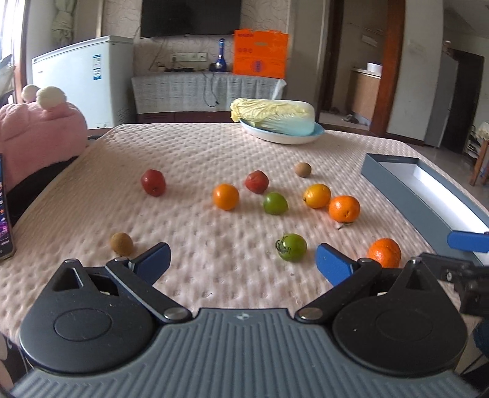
Question: What's the actual width across the small orange at (x=225, y=197)?
a) 3.3cm b) 2.2cm c) 1.0cm d) 1.4cm
Answer: a) 3.3cm

Question: What's the actual width across the green fruit at (x=276, y=203)?
a) 3.0cm b) 1.4cm c) 0.6cm
Answer: a) 3.0cm

Question: Distance between the padded table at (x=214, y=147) and the yellow-orange citrus at (x=317, y=195) please
a) 23.8cm b) 47.4cm
Answer: a) 23.8cm

Question: Tell me how far it is between the red fruit at (x=153, y=182) and the pale dish at (x=284, y=138).
a) 28.0cm b) 18.2cm c) 42.9cm d) 65.8cm
Answer: a) 28.0cm

Question: which is nearer, the yellow-orange citrus or the green tomato
a) the green tomato b) the yellow-orange citrus
Answer: a) the green tomato

Question: What's the depth to the pale dish?
a) 23.9cm b) 44.9cm
Answer: b) 44.9cm

